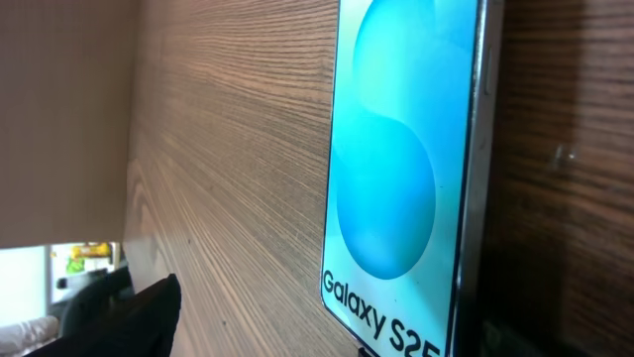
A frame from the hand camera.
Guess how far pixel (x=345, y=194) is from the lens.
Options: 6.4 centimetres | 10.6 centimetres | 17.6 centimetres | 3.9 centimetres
10.6 centimetres

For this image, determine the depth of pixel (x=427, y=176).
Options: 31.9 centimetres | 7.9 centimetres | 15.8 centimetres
7.9 centimetres

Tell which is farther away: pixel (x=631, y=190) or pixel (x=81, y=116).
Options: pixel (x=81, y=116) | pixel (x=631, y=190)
pixel (x=81, y=116)

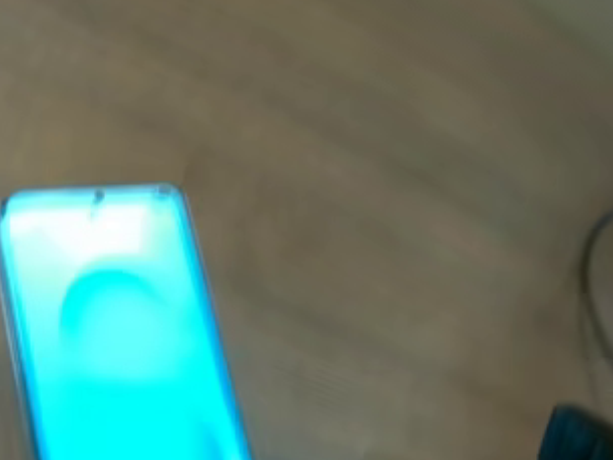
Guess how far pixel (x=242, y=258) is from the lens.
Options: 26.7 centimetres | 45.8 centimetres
26.7 centimetres

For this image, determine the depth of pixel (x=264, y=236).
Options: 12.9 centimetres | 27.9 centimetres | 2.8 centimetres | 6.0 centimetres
27.9 centimetres

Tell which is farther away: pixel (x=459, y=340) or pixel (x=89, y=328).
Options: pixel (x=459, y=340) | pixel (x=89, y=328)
pixel (x=459, y=340)

